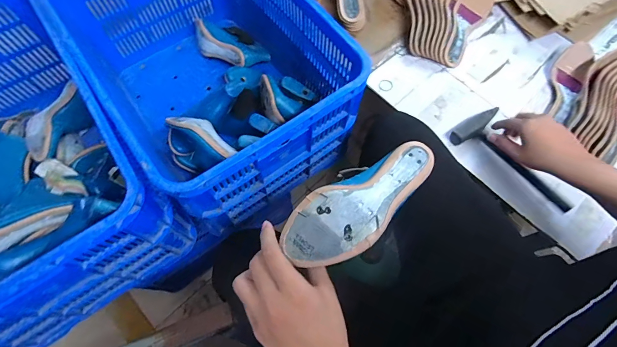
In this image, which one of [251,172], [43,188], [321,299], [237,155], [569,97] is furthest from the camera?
[569,97]

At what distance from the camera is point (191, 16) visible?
37.54 inches

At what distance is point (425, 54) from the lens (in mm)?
755

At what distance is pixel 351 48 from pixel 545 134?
35.4 centimetres

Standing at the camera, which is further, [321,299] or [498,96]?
[498,96]

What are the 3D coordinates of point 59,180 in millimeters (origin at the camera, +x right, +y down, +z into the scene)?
(-509, 13, 672)

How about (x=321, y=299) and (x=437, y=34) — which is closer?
(x=321, y=299)

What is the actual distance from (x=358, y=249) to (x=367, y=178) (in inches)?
3.64

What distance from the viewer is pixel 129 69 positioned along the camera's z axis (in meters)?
0.948

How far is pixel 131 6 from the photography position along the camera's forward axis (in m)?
0.843

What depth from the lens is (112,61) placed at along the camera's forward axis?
0.897 metres

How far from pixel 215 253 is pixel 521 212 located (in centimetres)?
99.7

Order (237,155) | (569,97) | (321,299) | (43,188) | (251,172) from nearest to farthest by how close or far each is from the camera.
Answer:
(321,299) < (237,155) < (251,172) < (43,188) < (569,97)

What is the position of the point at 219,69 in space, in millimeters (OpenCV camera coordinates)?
(-261, -303, 959)

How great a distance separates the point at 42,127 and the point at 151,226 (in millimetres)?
398

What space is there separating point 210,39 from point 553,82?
0.862 meters

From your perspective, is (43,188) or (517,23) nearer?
(43,188)

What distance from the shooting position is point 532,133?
1.781 ft

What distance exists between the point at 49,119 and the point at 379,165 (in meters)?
0.749

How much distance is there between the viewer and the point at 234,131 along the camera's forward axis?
84.5 centimetres

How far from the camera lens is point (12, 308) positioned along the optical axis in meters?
0.494

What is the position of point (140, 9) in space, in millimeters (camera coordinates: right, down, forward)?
(-441, -430, 863)

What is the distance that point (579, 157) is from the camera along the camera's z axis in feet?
1.658
